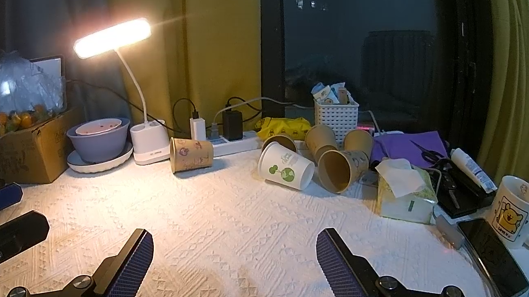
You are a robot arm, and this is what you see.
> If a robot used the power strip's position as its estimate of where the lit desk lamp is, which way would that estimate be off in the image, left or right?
right
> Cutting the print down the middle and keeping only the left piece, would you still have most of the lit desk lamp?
yes
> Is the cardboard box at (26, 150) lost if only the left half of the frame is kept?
no
